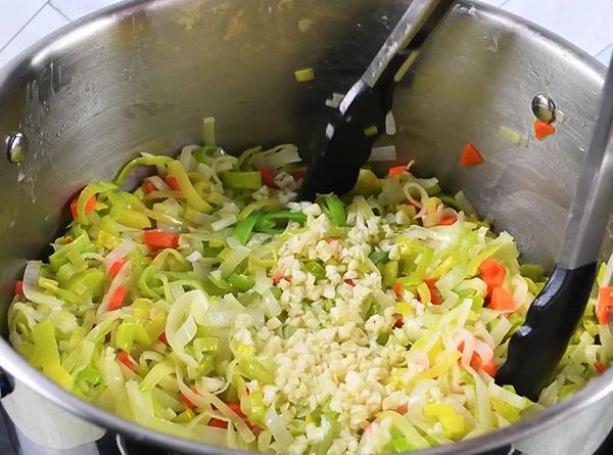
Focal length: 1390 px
> Can you estimate how long the diced carrot at (492, 274) is? (in cm)
close to 1.6 centimeters
> Judging by the image, how wide do you think the diced carrot at (492, 274) is? (in cm)
Around 1.1 centimeters across.
